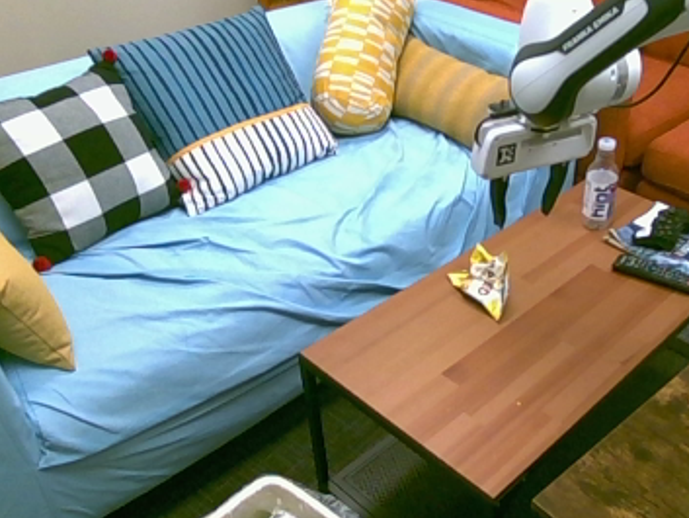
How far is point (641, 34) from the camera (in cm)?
80.5
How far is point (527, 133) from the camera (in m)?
1.08
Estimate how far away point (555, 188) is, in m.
1.19
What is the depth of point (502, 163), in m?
1.09
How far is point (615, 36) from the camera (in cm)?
82.3
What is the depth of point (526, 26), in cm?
100.1
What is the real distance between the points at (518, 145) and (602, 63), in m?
0.26
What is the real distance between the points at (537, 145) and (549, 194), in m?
0.11
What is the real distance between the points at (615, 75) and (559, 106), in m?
0.10
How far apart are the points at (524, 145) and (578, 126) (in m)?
0.10
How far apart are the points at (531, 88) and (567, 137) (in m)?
0.23
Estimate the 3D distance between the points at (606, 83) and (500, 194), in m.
0.25
